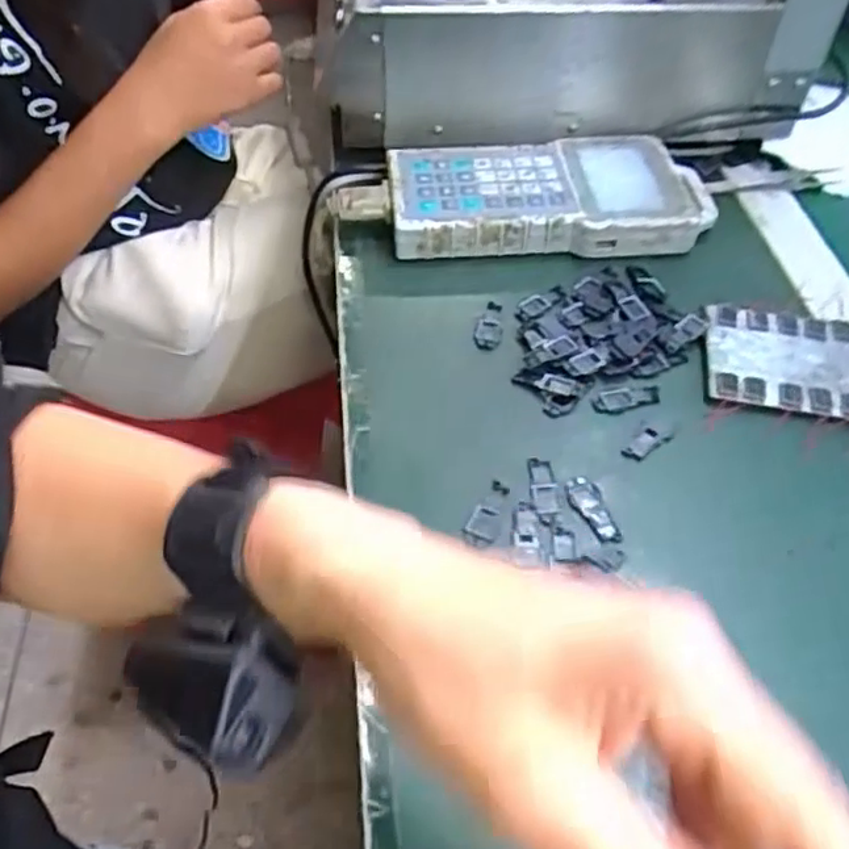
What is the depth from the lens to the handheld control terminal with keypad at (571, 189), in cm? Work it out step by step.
Edge pixels: (392, 210), (710, 195)
True span across the view ≈ 22.6 cm
Span in the image = sqrt((710 - 392)^2 + (210 - 195)^2) = 318 px
Focal length ≈ 780 px
Distance from the camera = focal length * true span / span in the image = 780 * 22.6 / 318 = 55.4 cm
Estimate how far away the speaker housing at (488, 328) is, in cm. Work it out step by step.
Edge pixels: (494, 301), (484, 350)
True span across the view ≈ 3.1 cm
Span in the image = sqrt((494 - 484)^2 + (350 - 301)^2) = 50 px
Distance from the camera = focal length * true span / span in the image = 780 * 3.1 / 50 = 48.4 cm
